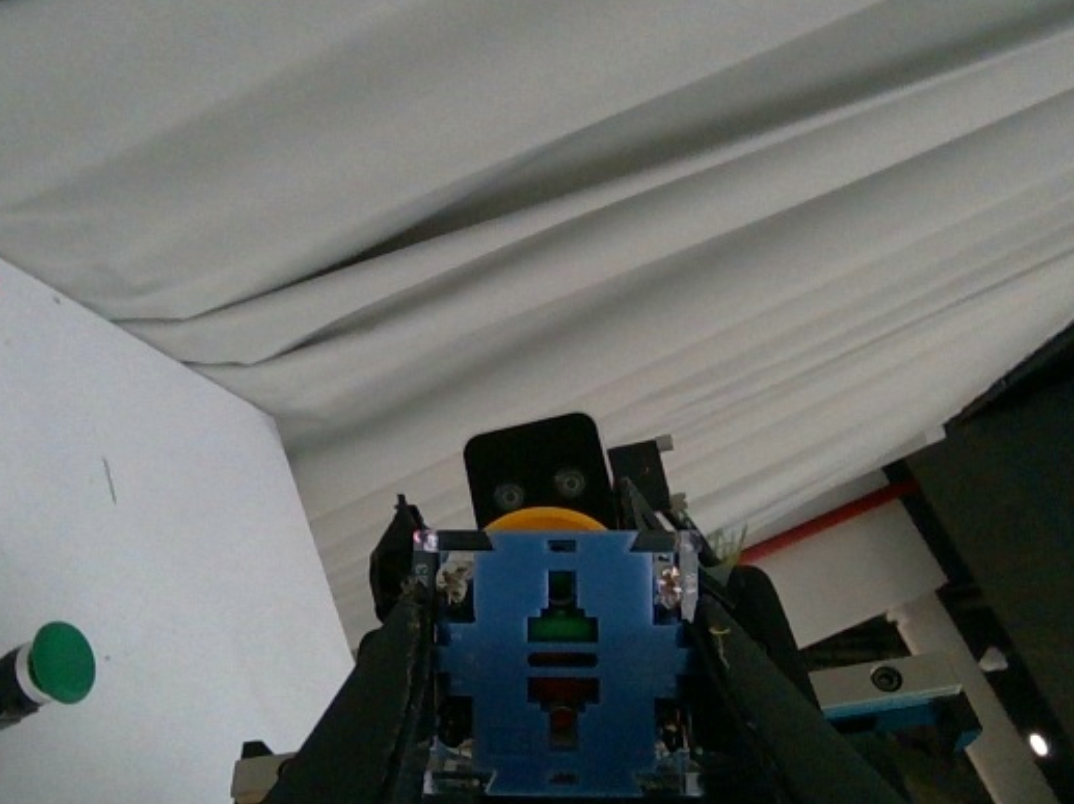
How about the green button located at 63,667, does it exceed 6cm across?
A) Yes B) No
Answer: B)
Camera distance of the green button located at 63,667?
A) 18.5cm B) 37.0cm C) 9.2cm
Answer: B)
